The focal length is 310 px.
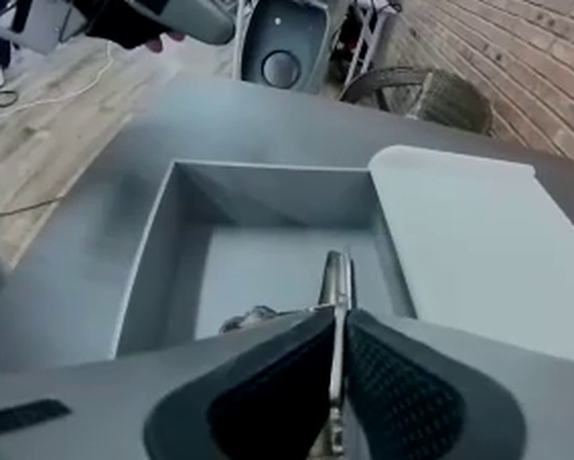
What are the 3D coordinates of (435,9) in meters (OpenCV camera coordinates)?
(0.764, -1.159, 1.220)

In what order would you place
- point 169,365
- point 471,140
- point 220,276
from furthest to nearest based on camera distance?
point 471,140 > point 220,276 > point 169,365

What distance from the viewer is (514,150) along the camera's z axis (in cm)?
38.3

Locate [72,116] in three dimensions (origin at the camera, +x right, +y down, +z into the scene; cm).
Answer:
(-118.7, -54.8, 145.8)

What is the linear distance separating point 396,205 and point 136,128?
261 mm

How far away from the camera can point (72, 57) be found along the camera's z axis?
6.108 ft

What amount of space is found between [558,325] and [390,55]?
2.294 meters

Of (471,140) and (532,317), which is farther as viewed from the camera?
(471,140)

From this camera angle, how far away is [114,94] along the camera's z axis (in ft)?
5.375

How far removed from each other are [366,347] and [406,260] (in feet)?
0.195

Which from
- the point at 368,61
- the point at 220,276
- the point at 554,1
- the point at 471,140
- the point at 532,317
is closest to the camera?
the point at 532,317

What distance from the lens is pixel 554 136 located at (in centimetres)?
55.2

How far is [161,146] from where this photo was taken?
277mm

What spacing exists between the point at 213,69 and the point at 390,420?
2.336 meters

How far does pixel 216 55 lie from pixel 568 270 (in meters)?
2.574

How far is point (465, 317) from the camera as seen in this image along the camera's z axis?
0.414 feet

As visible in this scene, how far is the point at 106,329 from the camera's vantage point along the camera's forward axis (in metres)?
0.173

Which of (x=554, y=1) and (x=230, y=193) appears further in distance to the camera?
(x=554, y=1)

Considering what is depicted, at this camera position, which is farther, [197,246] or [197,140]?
[197,140]

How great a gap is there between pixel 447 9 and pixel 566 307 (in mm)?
1585

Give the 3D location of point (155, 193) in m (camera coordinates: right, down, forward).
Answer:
(-0.106, -0.026, 0.242)

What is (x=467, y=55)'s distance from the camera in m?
0.937

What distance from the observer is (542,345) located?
0.381 ft
